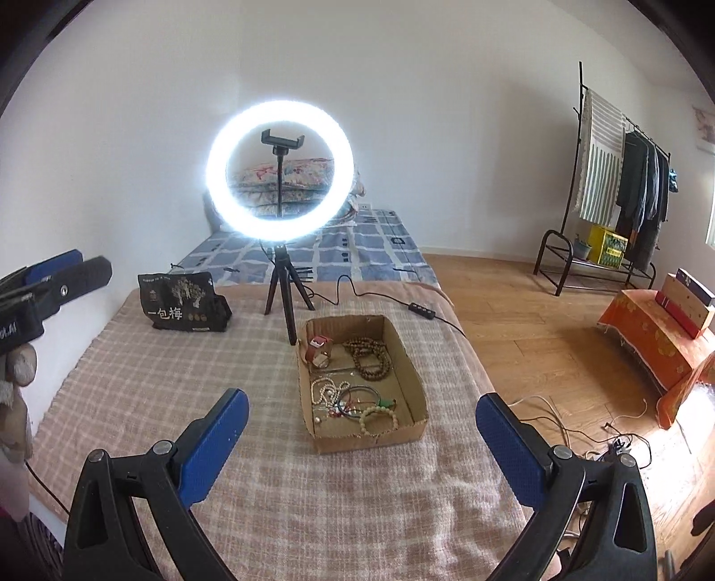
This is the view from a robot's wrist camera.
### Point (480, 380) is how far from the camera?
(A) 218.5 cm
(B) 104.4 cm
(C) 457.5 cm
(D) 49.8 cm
(D) 49.8 cm

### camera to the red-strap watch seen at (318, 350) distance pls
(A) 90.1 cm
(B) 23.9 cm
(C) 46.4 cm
(C) 46.4 cm

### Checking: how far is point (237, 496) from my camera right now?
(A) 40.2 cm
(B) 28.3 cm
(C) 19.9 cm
(B) 28.3 cm

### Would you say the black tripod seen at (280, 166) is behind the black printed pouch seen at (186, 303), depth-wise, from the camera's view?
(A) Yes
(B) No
(B) No

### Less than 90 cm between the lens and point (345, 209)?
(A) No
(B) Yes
(A) No

